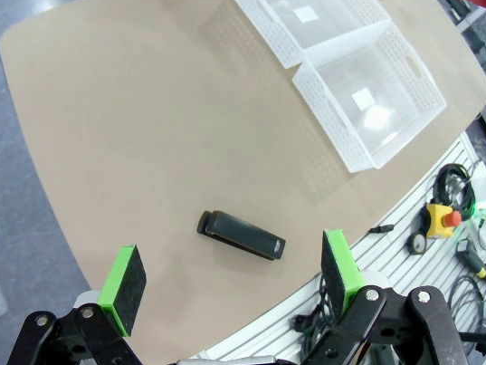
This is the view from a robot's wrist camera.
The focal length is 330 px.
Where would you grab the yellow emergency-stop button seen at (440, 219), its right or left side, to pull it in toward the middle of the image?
left
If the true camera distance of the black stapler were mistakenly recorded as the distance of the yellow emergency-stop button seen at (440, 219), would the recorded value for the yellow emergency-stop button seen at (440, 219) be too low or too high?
too low
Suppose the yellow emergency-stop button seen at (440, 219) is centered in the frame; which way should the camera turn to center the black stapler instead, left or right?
left
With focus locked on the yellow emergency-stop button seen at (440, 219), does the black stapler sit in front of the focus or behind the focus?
in front of the focus
